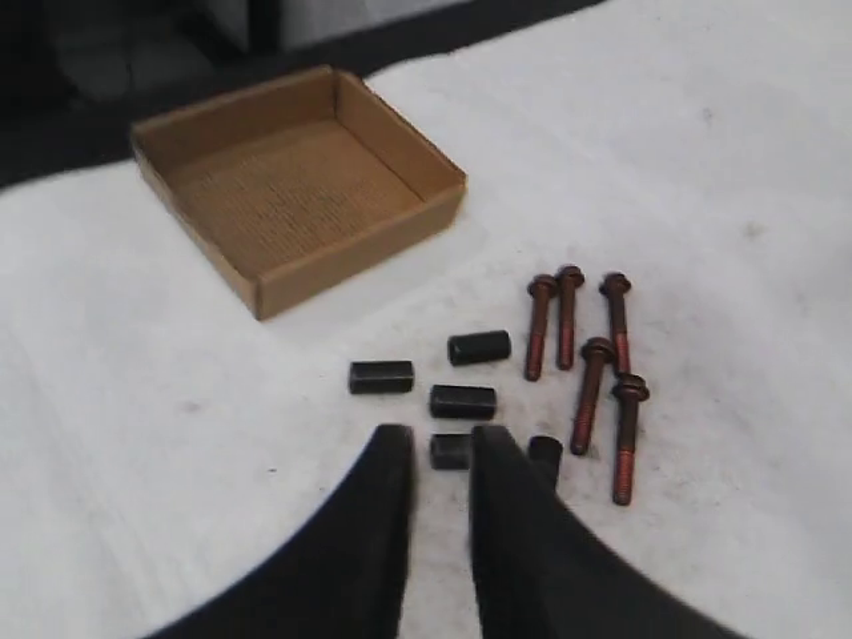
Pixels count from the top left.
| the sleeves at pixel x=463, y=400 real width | 1.7 centimeters |
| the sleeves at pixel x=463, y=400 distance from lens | 34.8 centimeters |
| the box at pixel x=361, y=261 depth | 40.4 centimeters |
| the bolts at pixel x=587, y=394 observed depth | 37.4 centimeters |
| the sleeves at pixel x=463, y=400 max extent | 3.5 centimeters |
